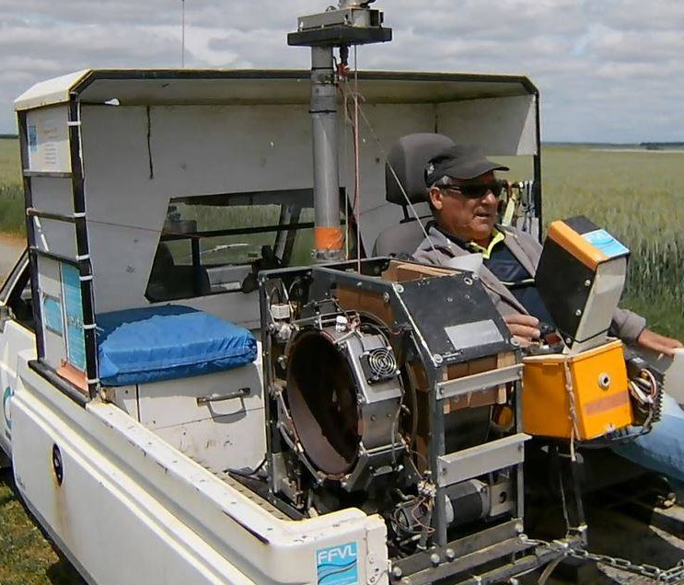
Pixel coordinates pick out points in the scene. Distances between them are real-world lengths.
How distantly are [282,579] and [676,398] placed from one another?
2.37 metres

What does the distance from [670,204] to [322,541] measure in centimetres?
1328

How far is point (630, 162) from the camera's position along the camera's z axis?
4130cm

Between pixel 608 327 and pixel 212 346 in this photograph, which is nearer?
pixel 608 327

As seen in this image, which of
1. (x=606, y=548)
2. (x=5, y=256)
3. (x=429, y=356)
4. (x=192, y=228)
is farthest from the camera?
(x=5, y=256)

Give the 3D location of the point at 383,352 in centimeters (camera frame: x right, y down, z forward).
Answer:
(12, 17, 255)

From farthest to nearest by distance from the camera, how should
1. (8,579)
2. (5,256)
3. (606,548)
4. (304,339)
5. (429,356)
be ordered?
(5,256) > (8,579) > (606,548) > (304,339) > (429,356)

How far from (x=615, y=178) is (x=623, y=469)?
2262 cm

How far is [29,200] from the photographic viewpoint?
12.7 feet

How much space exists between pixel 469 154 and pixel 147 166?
1.98 metres

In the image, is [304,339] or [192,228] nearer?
[304,339]

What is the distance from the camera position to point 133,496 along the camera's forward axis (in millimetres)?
2864

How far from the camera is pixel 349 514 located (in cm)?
224

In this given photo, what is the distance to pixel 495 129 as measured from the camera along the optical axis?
523 cm

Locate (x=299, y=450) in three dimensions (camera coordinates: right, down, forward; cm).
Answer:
(-14, 51, 296)

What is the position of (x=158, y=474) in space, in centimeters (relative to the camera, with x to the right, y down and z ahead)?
(-53, 53, 271)

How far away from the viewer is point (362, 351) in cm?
255

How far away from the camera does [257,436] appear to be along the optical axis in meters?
4.09

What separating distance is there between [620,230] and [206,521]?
9.44 metres

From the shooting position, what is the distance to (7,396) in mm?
4414

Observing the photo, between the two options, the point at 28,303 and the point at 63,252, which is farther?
the point at 28,303

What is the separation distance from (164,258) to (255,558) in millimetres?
3065

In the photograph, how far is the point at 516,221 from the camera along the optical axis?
4.91 meters
